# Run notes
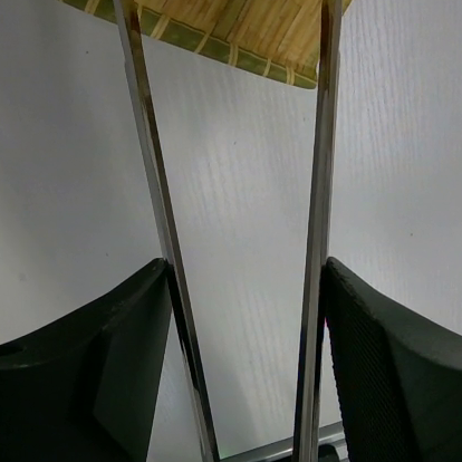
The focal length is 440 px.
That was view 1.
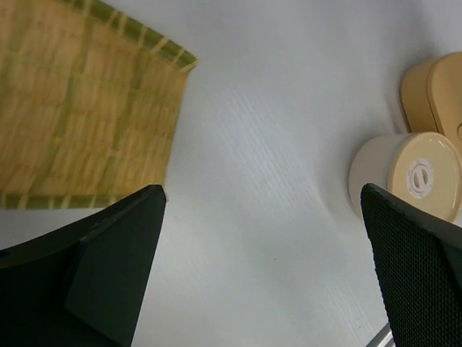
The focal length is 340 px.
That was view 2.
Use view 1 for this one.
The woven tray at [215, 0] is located 4in from the end effector's fingertips.
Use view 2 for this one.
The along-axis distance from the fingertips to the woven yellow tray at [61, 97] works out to 5in.
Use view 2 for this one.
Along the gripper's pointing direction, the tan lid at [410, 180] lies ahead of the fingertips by 5in.
